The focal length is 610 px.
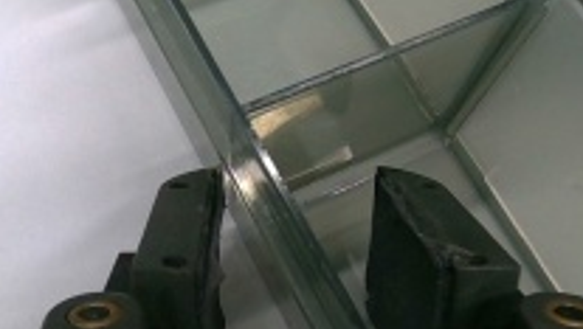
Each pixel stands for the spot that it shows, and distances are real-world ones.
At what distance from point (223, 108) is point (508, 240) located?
0.07 m

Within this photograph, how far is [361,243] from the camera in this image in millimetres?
113

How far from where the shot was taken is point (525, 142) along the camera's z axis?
0.345 ft

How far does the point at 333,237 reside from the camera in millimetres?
113

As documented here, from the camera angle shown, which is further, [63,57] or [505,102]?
[63,57]

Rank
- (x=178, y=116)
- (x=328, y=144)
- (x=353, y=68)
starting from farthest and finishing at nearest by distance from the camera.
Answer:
(x=178, y=116) > (x=328, y=144) > (x=353, y=68)

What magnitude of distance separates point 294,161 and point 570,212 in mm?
46

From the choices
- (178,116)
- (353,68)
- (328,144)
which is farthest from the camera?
(178,116)

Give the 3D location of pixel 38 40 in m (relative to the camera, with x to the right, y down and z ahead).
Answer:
(-0.053, -0.026, 0.127)

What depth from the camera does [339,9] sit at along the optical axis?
0.14 m

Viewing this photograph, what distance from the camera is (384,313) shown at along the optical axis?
85 mm

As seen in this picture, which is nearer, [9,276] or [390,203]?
[390,203]

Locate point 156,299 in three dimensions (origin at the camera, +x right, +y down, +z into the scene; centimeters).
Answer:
(-1.5, 1.5, 6.6)

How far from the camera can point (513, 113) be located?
10.5cm

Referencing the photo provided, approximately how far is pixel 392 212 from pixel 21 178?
0.07 metres

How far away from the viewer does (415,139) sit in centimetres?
12.2

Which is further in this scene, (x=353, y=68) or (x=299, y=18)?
(x=299, y=18)

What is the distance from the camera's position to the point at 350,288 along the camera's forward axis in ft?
0.36

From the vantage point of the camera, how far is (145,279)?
66 mm

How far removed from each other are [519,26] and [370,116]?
25 mm

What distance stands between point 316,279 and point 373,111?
3.6cm

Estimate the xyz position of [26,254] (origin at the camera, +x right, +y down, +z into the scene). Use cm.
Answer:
(-4.8, 1.6, 10.7)

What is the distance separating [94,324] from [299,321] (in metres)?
0.05
